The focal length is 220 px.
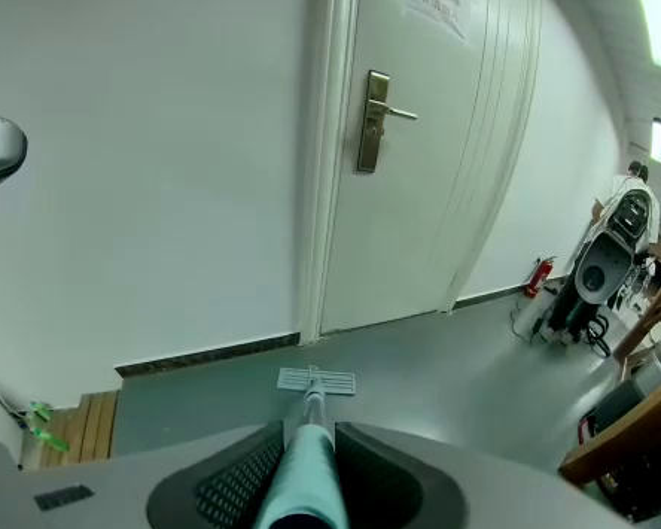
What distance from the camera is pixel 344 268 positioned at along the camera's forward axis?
1113 millimetres

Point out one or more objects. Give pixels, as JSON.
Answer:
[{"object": "flat mop", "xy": [297, 523]}]

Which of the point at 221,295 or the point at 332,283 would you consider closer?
the point at 221,295

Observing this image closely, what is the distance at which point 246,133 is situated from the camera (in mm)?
667

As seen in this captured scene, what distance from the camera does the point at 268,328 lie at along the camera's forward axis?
3.636 feet

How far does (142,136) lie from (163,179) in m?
0.151

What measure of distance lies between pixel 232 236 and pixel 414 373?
1192 mm

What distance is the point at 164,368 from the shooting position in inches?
36.32

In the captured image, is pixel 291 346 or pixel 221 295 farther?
pixel 291 346

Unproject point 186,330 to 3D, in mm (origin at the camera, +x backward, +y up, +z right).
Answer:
(-903, -288, -678)

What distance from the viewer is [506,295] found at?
6.934 ft

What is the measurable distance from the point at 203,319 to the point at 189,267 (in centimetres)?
28.1

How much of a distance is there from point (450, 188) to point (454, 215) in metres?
0.179

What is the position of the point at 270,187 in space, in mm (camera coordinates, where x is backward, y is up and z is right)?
(-785, 280, -208)

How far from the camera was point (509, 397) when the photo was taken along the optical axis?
107.8 cm

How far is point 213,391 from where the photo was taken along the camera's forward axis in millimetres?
902

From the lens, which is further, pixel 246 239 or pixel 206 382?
pixel 206 382

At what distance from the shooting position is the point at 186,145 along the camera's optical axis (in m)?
0.604
